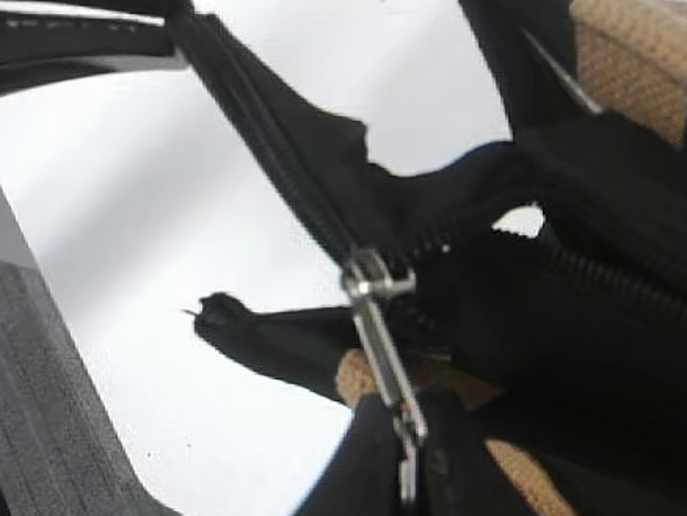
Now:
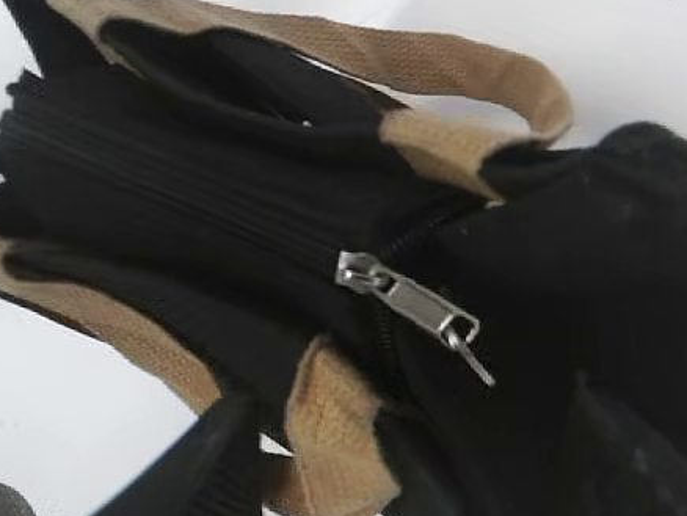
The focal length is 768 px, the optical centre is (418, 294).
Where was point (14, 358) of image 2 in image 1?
[209, 367]
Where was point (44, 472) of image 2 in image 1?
[239, 512]
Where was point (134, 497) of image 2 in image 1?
on the gripper
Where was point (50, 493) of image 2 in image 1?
out of view
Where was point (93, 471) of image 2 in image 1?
out of view
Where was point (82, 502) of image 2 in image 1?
out of view
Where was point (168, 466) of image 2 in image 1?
on the gripper
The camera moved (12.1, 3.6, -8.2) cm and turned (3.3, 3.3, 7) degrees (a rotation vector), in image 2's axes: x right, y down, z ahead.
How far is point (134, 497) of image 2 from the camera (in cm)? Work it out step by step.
Same point in image 1: it moves with the camera, so can't triangulate
Estimated depth: about 8.7 cm
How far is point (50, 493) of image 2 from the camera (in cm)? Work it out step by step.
Same point in image 1: out of view, so can't triangulate
Estimated depth: about 44.2 cm
